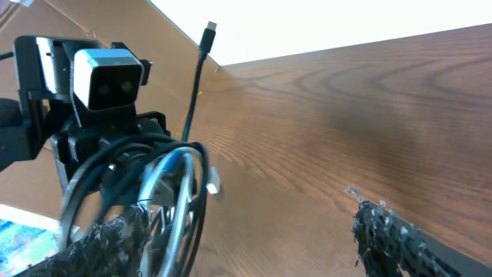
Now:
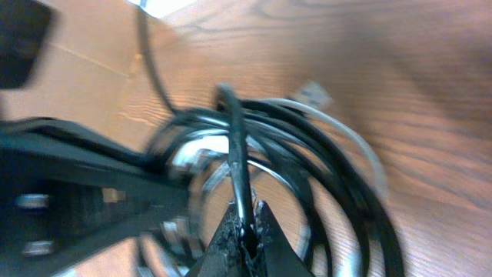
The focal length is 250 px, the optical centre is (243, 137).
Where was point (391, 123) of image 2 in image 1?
[367, 178]
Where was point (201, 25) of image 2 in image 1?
[255, 82]
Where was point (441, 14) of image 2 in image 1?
[409, 117]
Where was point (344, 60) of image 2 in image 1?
[348, 132]
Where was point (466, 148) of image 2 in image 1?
[404, 201]
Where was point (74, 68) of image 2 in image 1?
[154, 94]
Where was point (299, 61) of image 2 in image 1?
[319, 125]
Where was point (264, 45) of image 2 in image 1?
[298, 109]
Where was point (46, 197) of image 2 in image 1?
moved
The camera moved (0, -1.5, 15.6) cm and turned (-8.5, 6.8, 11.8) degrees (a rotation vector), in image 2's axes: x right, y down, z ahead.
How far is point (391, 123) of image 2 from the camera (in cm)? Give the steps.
Match in image 1: (367, 178)
Lens distortion: small
Without the rotation = (367, 178) rotated by (8.5, -6.8, -11.8) degrees = (333, 118)
Shift in x = 333 - 391 = -58 px
Pixels from centre = 333 - 243 = 90 px
Depth = (focal length * move right - pixels from centre * move ahead) / shift = (250 * 0 - 90 * 15.6) / (-58) = (0 - 1404) / (-58) = -1404 / (-58) = 24.2 cm
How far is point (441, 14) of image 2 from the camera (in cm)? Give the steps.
Match in image 1: (409, 117)
Lens distortion: small
Without the rotation = (409, 117) rotated by (8.5, -6.8, -11.8) degrees = (363, 52)
Shift in x = 363 - 441 = -78 px
Pixels from centre = 363 - 243 = 120 px
Depth = (focal length * move right - pixels from centre * move ahead) / shift = (250 * 0 - 120 * 15.6) / (-78) = (0 - 1872) / (-78) = -1872 / (-78) = 24.0 cm
